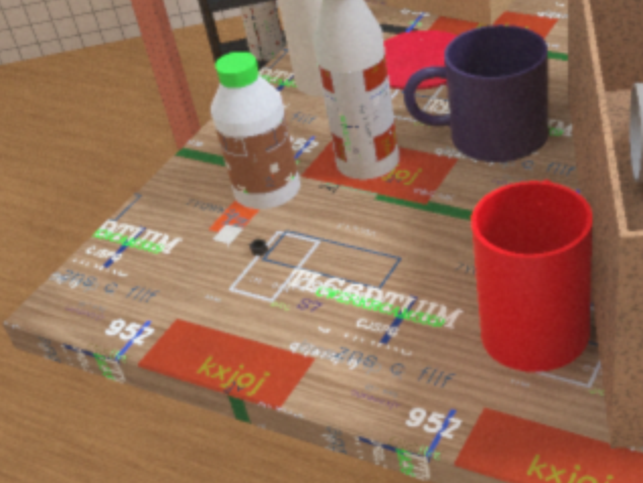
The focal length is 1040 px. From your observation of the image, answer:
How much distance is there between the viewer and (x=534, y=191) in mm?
669

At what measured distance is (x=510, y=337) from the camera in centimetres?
66.3

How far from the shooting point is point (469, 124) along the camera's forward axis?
84.7cm

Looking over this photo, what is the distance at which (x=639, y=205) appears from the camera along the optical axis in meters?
0.78

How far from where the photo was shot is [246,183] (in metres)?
0.85

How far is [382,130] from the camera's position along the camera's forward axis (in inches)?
33.30

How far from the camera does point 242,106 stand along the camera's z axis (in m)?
0.81
